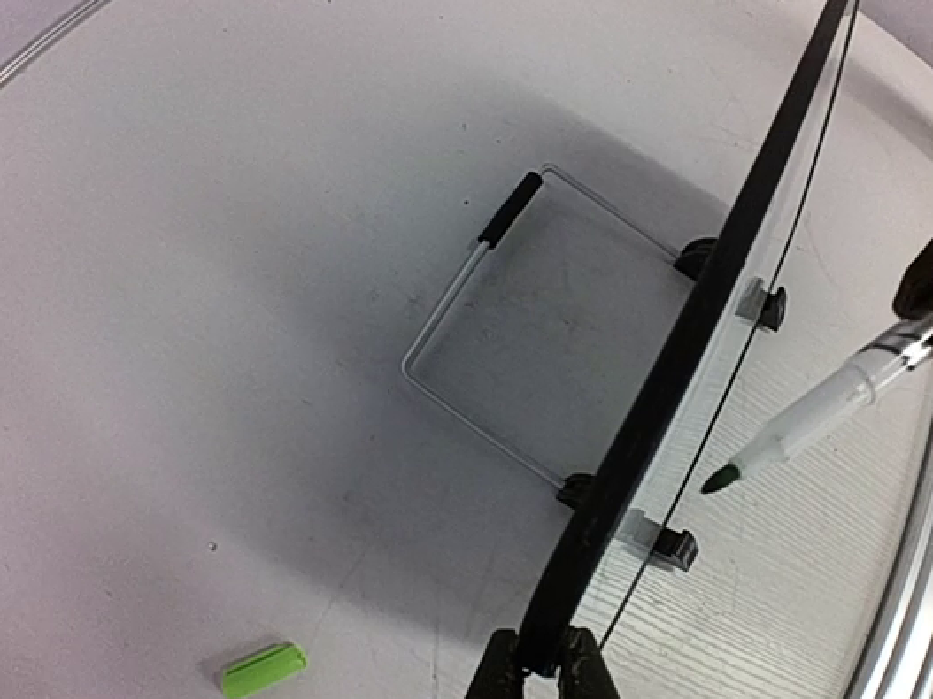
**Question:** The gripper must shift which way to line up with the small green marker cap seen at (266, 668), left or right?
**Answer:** Left.

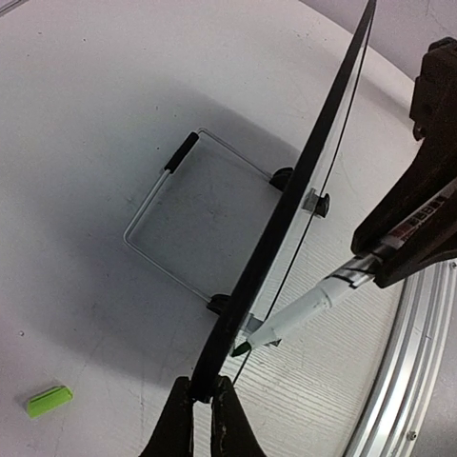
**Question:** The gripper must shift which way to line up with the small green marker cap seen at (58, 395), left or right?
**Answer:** Left.

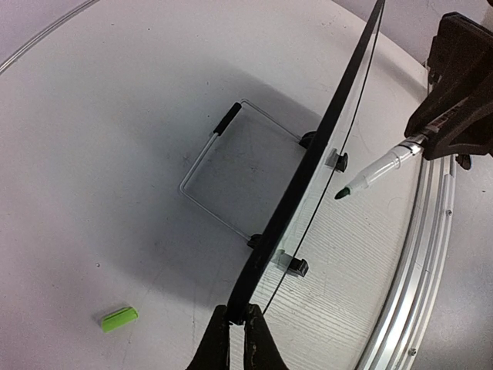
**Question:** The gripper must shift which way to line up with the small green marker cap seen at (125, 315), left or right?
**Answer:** Left.

